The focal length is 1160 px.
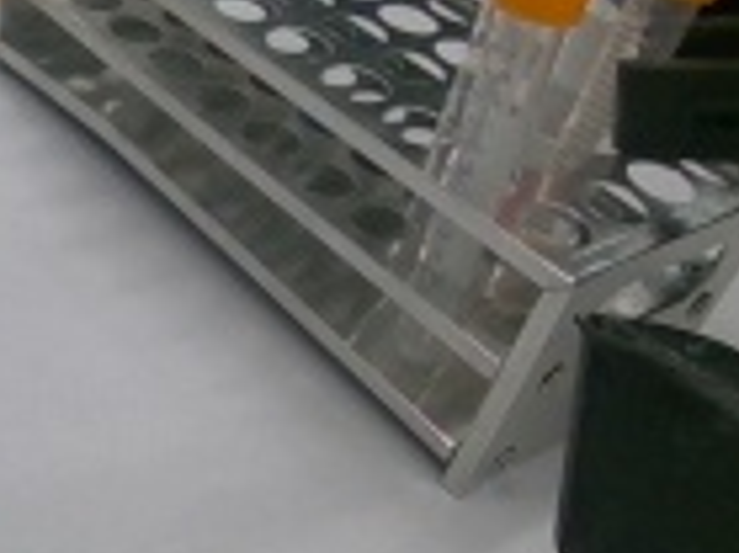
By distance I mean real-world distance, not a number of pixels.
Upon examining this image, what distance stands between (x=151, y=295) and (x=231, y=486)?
0.254 feet

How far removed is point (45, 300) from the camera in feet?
1.081

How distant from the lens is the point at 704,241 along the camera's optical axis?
324 millimetres

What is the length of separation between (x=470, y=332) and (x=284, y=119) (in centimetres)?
9.2

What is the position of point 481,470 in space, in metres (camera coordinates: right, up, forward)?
(0.028, -0.052, 0.316)

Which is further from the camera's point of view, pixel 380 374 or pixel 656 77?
pixel 380 374

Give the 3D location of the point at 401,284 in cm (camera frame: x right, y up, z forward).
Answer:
(0.7, -0.2, 30.9)

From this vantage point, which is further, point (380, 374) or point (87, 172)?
point (87, 172)

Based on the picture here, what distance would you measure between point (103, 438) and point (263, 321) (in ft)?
0.245

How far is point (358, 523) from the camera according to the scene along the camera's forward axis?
29.6cm

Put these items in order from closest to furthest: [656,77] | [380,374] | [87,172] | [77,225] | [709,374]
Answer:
[709,374] < [656,77] < [380,374] < [77,225] < [87,172]

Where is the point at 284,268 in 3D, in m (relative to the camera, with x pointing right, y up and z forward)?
(-0.026, 0.002, 0.344)

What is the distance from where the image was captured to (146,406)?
0.306 meters

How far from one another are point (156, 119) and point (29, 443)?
0.136 m

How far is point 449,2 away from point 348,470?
0.527 ft

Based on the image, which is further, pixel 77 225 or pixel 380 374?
pixel 77 225

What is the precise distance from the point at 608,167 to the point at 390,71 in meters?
0.064

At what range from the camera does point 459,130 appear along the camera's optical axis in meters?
0.300

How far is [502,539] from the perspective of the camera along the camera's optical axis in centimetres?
30.8

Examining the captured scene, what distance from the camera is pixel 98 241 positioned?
359 millimetres

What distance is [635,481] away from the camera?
0.103 meters

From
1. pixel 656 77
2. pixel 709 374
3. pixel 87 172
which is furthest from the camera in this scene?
pixel 87 172

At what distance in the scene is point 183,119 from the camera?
35.4 cm
